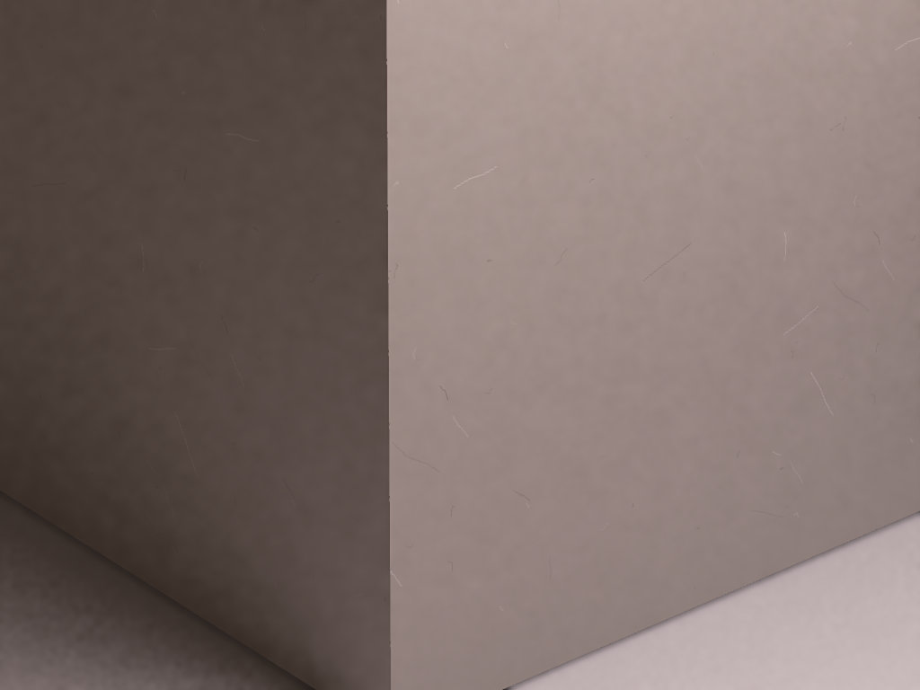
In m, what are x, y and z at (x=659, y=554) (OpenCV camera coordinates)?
(0.048, 0.050, 0.835)

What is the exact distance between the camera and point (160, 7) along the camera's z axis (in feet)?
2.583

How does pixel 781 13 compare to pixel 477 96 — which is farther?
pixel 781 13

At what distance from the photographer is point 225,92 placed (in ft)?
2.547

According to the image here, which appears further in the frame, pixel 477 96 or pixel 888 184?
pixel 888 184

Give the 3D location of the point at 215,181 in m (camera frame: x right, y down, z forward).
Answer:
(-0.055, -0.037, 0.789)

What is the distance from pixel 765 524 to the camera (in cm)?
85.8

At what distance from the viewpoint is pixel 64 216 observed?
2.770 ft

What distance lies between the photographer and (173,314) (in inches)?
32.20

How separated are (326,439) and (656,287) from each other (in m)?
0.085

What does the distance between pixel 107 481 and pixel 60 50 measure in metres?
0.110

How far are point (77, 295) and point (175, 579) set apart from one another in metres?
0.073

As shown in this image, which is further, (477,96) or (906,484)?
(906,484)

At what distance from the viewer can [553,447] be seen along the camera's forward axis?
79.9 centimetres

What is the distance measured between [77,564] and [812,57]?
0.731 feet

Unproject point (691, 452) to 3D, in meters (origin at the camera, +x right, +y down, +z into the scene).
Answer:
(0.055, 0.026, 0.831)

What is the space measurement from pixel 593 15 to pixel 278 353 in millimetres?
105

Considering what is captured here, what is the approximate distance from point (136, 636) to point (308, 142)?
147mm

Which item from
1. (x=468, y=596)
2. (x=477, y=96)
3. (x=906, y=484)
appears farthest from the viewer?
(x=906, y=484)

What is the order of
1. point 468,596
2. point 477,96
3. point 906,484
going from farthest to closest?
point 906,484 → point 468,596 → point 477,96

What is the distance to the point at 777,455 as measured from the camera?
33.56 inches

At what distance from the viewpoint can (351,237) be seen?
0.754m

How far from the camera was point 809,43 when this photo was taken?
31.94 inches
